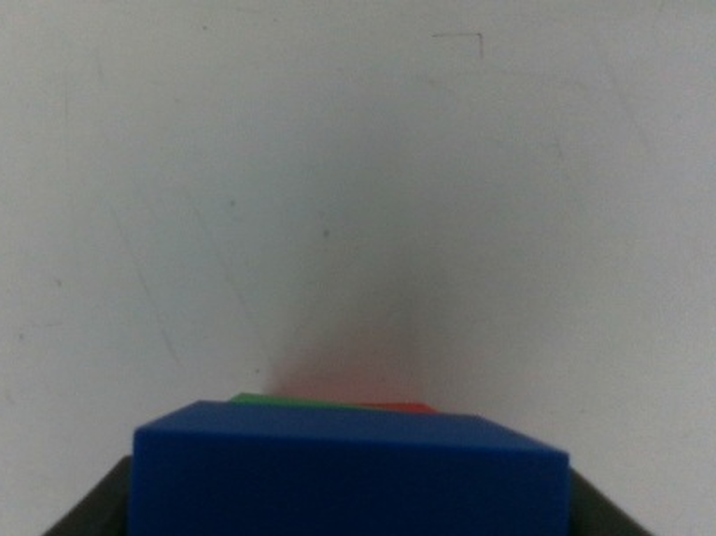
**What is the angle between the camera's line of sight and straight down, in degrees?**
9

